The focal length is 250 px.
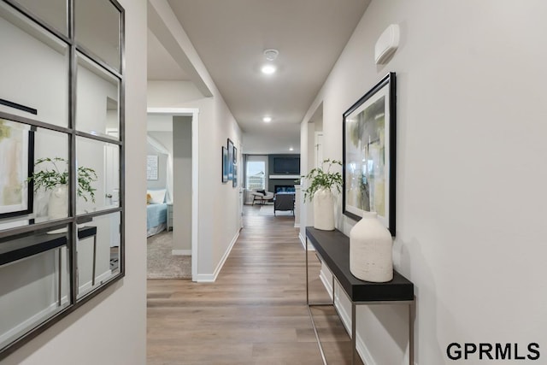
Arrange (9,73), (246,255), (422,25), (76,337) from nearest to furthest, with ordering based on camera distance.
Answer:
(9,73)
(76,337)
(422,25)
(246,255)

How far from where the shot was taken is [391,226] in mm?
1345

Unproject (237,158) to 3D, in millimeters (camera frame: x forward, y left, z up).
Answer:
(5594, 798, 526)

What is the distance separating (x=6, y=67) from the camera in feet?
2.19

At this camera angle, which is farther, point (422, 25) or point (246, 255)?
point (246, 255)

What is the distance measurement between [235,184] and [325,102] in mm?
2727

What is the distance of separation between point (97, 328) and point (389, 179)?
59.1 inches

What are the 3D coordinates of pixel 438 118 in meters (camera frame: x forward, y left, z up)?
(1.02, -0.66, 0.26)

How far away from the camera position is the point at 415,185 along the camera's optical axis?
46.4 inches

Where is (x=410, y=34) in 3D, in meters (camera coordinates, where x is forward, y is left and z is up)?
(1.22, -0.66, 0.71)

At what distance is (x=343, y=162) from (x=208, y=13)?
155cm

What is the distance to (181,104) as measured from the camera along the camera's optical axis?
3148mm

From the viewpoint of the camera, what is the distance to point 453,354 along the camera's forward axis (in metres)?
0.95

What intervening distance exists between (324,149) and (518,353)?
266cm

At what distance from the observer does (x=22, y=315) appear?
2.35 ft

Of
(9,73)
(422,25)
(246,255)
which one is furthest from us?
(246,255)

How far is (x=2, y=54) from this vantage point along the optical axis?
657 mm

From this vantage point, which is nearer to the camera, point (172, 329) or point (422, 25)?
point (422, 25)

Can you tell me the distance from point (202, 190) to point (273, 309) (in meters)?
1.60

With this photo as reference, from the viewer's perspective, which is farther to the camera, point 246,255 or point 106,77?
point 246,255

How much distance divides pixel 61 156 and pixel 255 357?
1.74m

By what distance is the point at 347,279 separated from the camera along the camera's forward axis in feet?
4.00

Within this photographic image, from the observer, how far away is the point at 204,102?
3156mm
